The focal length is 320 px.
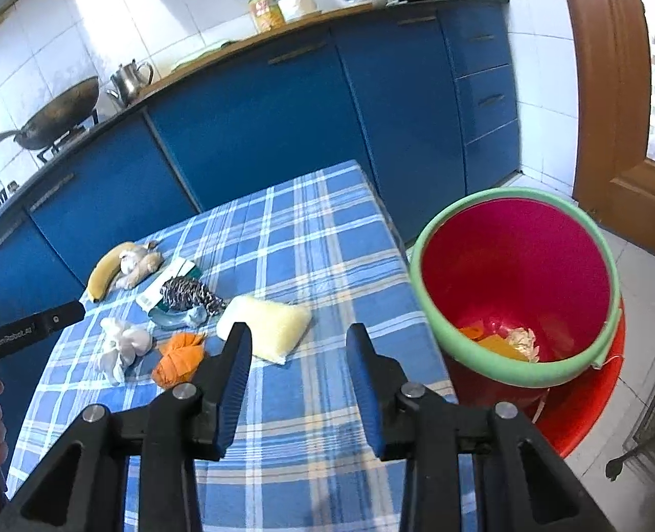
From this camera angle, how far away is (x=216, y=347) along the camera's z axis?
0.288 m

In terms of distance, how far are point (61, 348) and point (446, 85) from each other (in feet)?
3.805

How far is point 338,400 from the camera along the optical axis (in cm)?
21.8

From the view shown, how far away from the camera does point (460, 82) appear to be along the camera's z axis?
0.825 meters

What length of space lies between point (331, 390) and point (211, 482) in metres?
0.121

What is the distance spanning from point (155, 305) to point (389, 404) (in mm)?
348

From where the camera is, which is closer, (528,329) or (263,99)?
(528,329)

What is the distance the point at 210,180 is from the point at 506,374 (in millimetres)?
680

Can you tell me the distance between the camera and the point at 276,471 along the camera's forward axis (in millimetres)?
185

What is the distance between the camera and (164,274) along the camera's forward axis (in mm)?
384

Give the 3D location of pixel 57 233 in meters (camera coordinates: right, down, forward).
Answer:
(-0.643, -0.069, 0.541)

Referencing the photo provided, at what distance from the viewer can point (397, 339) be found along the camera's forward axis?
0.794 ft

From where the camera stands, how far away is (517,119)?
103.4 cm

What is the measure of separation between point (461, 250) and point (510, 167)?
1.066 m

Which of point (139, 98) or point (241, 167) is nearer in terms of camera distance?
point (139, 98)

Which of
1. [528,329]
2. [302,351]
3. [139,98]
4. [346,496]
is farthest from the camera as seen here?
[139,98]

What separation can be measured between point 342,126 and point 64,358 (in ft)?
2.577

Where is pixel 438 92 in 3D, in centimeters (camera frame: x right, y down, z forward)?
(35.1, -52.2, 81.3)

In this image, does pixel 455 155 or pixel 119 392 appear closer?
pixel 119 392

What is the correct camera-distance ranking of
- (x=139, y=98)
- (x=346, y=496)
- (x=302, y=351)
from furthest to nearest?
(x=139, y=98), (x=302, y=351), (x=346, y=496)

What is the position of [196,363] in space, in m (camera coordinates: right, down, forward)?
(-0.118, 0.091, 0.259)

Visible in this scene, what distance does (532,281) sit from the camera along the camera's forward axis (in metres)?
0.395

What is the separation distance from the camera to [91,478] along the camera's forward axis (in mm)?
42
